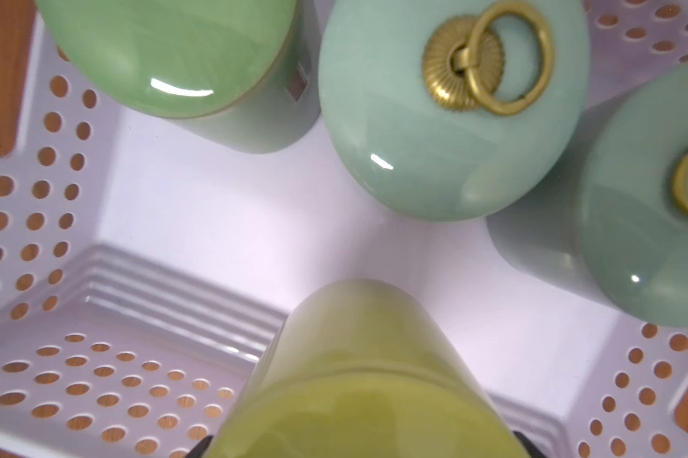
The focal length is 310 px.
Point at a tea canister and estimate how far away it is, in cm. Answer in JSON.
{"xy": [454, 84], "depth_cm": 8.2}
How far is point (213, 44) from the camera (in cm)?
8.8
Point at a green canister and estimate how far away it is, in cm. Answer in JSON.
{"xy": [208, 65], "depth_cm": 9.0}
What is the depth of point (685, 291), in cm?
10.0
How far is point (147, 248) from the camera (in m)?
0.18
